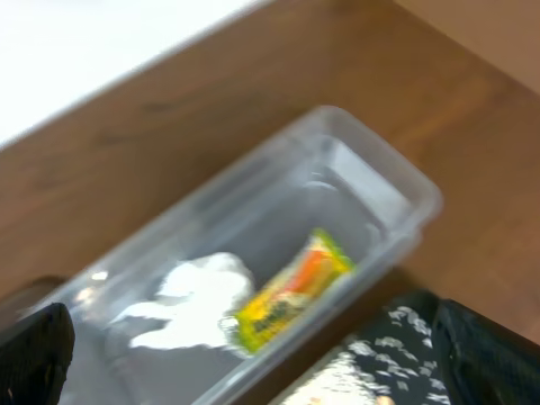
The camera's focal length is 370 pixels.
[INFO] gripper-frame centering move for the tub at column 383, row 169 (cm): 12 to the right, 4 down
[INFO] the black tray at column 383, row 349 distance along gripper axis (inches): 7
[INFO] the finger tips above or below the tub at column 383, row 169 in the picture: below
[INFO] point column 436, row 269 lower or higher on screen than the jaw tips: higher
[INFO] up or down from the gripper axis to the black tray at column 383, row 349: down
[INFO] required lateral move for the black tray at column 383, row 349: right
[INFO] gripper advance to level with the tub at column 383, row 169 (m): 0.24
